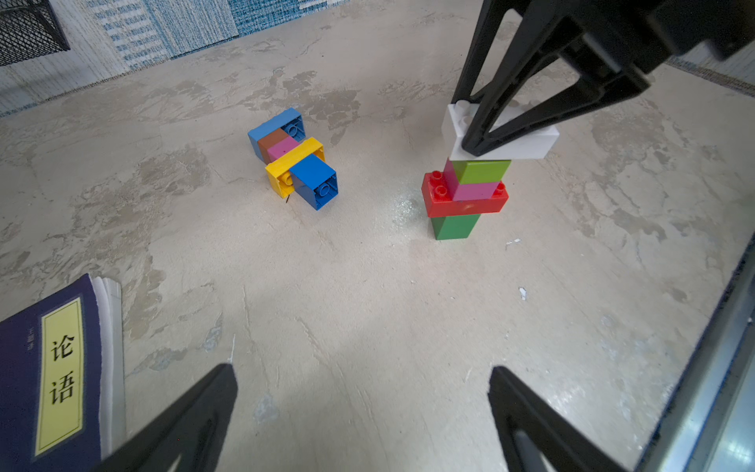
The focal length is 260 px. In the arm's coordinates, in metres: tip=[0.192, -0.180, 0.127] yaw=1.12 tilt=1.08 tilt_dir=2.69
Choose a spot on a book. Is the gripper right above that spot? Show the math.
Book: at (61, 340)
Where the gripper would land: (367, 402)
Gap right in the image ≈ -0.224 m
Gap up in the image ≈ 0.036 m
Image right, in the arm's axes = (cos(yaw), sin(yaw)) = (cos(1.12), sin(1.12)) = (0.436, 0.900)
Image up, in the arm's axes = (-sin(yaw), cos(yaw)) = (-0.900, 0.436)
Move = gap right × image right + gap up × image up = -0.224 × (0.436, 0.900) + 0.036 × (-0.900, 0.436) = (-0.130, -0.186) m
New position = tip + move = (0.192, -0.180) + (-0.130, -0.186) = (0.062, -0.366) m
Distance to move = √((-0.130)² + (-0.186)²) = 0.227 m
Lined up (within 0.02 m)? 0.227 ≥ 0.02, so no
